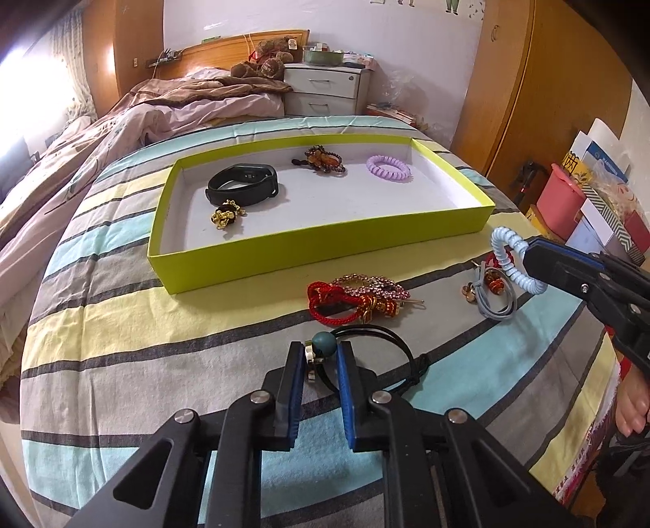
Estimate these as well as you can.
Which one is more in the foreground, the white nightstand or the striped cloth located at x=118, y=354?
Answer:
The striped cloth, it seems.
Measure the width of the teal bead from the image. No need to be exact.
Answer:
Looks like 12 millimeters.
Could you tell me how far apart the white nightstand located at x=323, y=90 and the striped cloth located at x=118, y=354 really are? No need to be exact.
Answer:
Best guess: 1337 millimeters.
